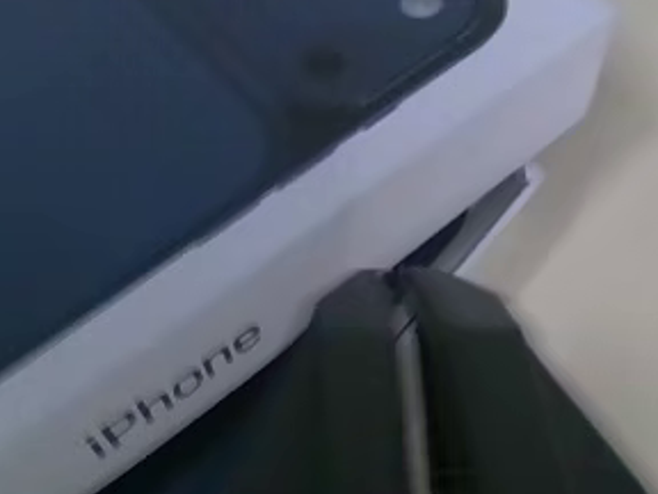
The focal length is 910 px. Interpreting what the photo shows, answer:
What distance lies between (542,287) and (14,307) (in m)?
0.090

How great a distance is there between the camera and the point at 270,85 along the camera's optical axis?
114 millimetres

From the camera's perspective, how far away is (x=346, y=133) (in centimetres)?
11.0

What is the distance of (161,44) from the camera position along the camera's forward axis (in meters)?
0.119

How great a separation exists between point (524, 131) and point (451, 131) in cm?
1.6

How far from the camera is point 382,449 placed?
0.217 feet

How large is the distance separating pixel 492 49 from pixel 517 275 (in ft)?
0.165

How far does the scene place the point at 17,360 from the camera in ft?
0.315

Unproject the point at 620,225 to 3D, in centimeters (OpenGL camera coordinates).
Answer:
(5.1, 0.4, -15.9)

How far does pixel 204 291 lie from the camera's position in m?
0.099

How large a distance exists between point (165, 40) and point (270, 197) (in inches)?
1.18

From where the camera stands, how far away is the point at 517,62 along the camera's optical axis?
0.374ft

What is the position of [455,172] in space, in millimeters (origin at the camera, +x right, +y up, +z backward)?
(16, 9, -115)

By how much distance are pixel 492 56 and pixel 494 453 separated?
6.2 cm

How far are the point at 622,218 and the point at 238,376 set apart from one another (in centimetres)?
8.4

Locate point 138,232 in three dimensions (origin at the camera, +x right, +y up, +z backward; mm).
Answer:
(-22, 2, -103)

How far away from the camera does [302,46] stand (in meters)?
0.117

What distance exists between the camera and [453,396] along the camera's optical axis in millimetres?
72
